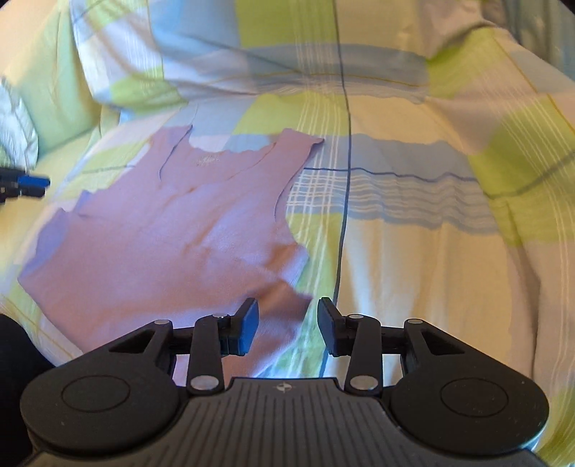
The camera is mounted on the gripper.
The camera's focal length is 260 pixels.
i need the depth for the spot at <314, 253>
(in centimetres) Number only.
22.2
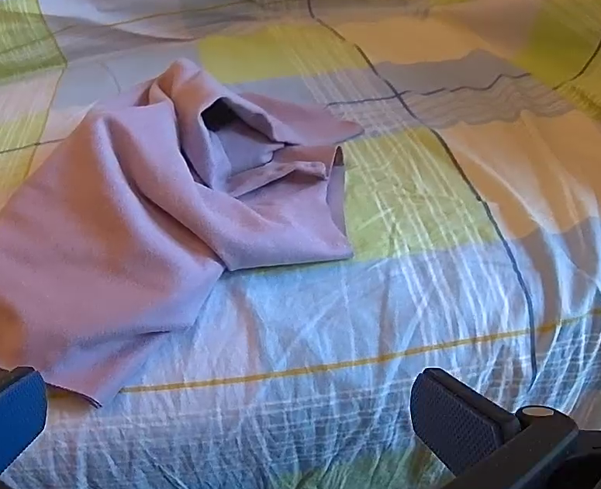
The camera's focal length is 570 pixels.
i need the depth for the spot at <543, 30>
(in centimetres) Number only.
54.7
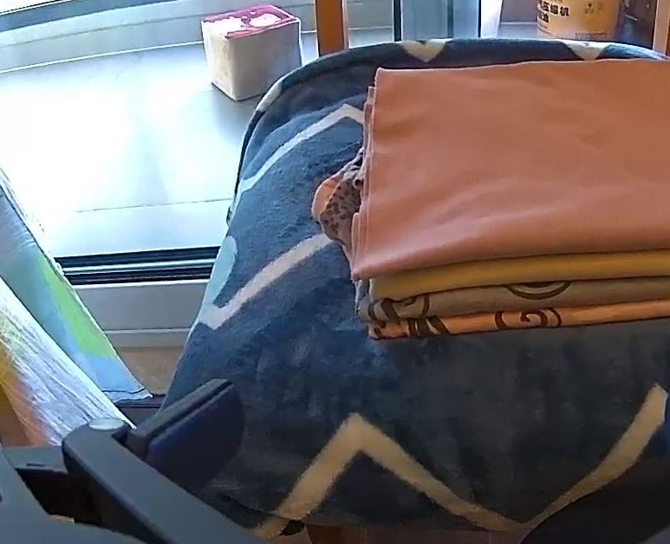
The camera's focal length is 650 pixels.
i need the depth for the spot at <581, 352>
(in centimetres) Number only.
31.2
